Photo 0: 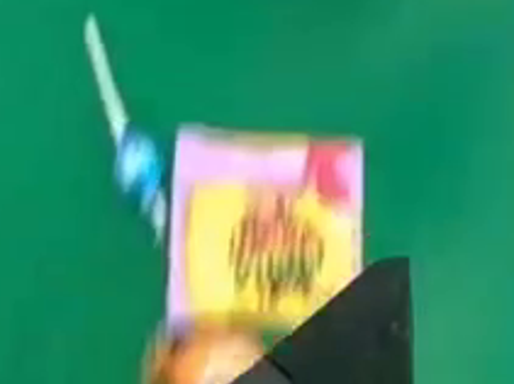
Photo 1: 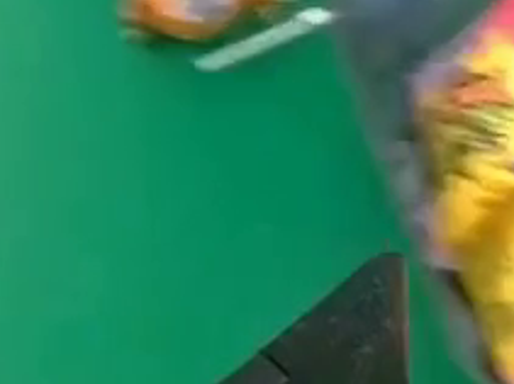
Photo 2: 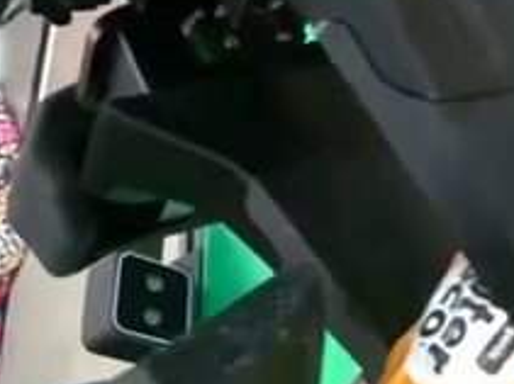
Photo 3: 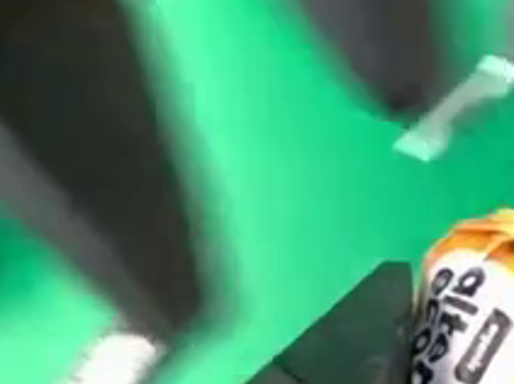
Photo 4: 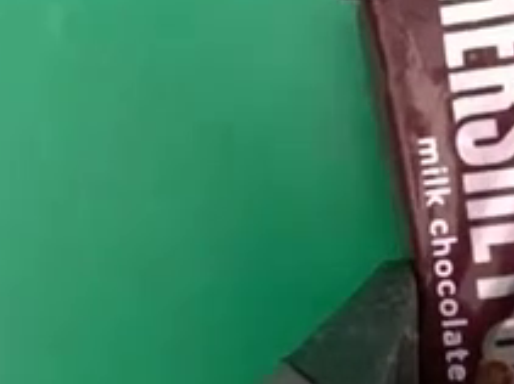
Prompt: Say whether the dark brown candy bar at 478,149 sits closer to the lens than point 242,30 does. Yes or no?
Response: yes

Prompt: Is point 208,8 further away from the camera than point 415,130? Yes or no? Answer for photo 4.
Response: yes

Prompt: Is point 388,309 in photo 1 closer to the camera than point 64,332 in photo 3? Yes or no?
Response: yes

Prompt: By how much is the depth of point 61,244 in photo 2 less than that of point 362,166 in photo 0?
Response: 17.9cm

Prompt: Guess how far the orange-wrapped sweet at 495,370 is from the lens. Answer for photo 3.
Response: 8.5cm

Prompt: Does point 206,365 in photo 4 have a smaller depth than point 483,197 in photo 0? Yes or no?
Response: yes

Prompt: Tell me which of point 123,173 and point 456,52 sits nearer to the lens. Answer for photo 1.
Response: point 456,52

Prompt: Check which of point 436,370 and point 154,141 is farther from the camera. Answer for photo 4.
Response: point 154,141

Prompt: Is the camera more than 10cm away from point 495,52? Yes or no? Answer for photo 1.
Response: yes

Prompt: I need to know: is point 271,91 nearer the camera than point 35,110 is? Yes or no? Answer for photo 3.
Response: no

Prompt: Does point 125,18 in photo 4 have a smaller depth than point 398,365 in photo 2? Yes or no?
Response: no

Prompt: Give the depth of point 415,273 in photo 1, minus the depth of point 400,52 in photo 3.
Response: 19.4cm

